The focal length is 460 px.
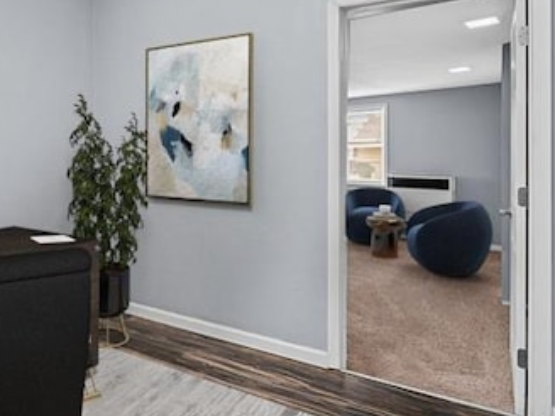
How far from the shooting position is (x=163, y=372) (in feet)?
8.82

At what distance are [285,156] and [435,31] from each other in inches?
101

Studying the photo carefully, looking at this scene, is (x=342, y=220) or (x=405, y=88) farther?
(x=405, y=88)

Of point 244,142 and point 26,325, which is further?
point 244,142

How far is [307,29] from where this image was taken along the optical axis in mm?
2709

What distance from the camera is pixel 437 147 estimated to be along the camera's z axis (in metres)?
8.25

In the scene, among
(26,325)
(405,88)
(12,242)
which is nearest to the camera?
(26,325)

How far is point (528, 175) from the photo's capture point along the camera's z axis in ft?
7.83

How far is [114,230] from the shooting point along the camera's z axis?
305 centimetres

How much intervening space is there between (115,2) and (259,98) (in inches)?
59.0

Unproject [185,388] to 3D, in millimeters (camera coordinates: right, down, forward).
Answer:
(-514, 949, 2555)

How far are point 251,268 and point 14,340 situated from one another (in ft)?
6.05

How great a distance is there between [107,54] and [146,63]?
42cm

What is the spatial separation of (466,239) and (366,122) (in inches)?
163

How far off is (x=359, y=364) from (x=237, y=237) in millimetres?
1057

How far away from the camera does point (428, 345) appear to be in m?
3.47

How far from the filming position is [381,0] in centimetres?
252

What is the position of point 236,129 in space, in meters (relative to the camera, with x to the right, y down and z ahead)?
(-0.28, -0.52, 2.95)

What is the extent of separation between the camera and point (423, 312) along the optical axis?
13.9 feet

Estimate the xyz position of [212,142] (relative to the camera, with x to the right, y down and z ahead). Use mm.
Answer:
(-450, -446, 3033)

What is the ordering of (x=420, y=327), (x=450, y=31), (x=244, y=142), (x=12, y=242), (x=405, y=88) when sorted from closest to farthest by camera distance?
(x=12, y=242) → (x=244, y=142) → (x=420, y=327) → (x=450, y=31) → (x=405, y=88)

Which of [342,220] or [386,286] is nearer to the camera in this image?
[342,220]

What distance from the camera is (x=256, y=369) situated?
2.85m
